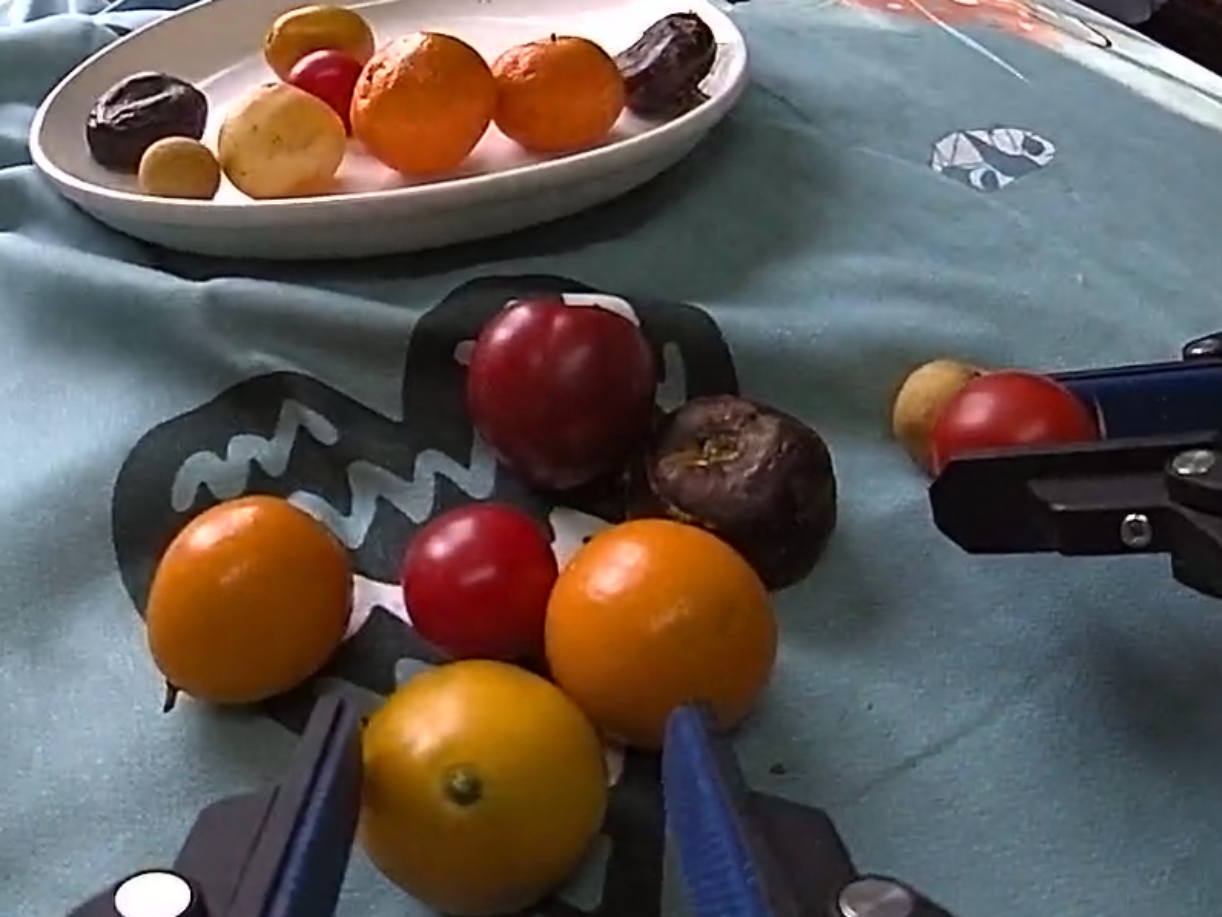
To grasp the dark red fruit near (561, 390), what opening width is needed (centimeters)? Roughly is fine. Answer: roughly 4 centimeters
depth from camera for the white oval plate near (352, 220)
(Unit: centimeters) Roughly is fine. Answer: 22 centimeters from the camera.
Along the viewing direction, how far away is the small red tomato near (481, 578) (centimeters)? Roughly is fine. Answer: Roughly 16 centimeters.
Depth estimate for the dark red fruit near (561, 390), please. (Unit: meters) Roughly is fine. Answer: Close to 0.18 meters.
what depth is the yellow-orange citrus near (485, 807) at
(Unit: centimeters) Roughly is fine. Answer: That's 12 centimeters.
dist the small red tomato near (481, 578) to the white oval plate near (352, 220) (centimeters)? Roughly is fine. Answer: About 11 centimeters.
